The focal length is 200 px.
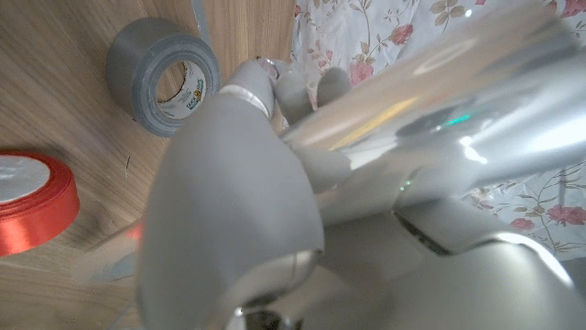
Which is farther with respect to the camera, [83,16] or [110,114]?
[110,114]

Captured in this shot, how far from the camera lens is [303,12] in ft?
1.652

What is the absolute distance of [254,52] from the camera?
44.2cm

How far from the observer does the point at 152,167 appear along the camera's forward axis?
1.241 ft

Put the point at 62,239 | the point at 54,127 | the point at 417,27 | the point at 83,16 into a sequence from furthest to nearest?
the point at 417,27, the point at 62,239, the point at 54,127, the point at 83,16

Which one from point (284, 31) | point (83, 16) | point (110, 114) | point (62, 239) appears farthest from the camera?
point (284, 31)

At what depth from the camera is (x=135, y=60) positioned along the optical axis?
22.9 cm

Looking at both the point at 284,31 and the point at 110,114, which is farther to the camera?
the point at 284,31

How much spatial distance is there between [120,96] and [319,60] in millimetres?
468

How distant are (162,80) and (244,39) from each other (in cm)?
17.3

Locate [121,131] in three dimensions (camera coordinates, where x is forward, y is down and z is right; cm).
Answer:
(29.8, -5.1, -24.4)

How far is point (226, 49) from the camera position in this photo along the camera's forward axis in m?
0.373

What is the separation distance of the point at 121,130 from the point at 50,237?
0.481 feet

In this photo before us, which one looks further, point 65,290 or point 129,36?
point 65,290

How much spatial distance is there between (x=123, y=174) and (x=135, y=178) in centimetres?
2.3

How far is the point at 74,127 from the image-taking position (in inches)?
9.83

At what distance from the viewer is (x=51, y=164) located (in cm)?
22.0

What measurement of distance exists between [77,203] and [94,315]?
0.399 meters

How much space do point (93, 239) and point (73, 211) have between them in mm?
174

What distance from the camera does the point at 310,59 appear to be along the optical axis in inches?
22.62

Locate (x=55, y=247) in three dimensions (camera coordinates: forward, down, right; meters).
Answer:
(0.306, 0.106, -0.349)

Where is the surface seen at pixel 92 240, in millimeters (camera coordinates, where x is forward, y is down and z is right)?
(354, 113, -339)

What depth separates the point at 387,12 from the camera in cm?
41.4
